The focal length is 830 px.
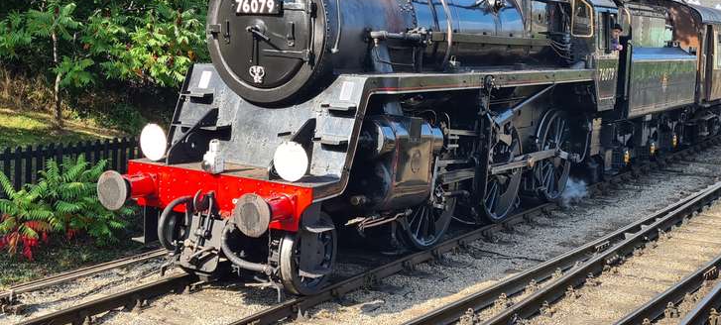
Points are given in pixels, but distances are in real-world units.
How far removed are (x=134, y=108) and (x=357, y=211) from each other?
24.4 feet

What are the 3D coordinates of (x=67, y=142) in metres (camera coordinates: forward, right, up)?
(11.71, -4.17, 0.29)

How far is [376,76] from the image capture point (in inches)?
296

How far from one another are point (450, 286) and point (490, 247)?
1.72 m

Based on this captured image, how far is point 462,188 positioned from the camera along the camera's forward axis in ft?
33.1

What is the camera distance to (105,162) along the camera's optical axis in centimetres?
950

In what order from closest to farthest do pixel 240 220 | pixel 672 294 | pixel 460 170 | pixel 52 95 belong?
1. pixel 240 220
2. pixel 672 294
3. pixel 460 170
4. pixel 52 95

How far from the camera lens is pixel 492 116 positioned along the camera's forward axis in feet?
32.3

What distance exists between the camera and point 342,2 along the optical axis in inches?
306

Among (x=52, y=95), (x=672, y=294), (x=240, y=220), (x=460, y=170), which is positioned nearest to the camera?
(x=240, y=220)

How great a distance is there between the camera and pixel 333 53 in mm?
7627

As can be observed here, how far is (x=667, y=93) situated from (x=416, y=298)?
9.53 m

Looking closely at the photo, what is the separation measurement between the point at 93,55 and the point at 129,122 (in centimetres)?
196

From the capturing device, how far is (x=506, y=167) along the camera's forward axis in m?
10.4

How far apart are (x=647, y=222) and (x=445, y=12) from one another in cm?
425

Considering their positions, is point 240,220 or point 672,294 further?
point 672,294

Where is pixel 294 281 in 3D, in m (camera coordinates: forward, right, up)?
(7.19, -0.58, -1.03)

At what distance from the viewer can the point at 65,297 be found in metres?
7.52

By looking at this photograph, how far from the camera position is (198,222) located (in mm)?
7562

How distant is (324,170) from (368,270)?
137 centimetres

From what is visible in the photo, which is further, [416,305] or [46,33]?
[46,33]

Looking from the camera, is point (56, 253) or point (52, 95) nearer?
point (56, 253)

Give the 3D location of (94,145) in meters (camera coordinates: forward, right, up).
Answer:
(9.96, -3.22, 0.21)
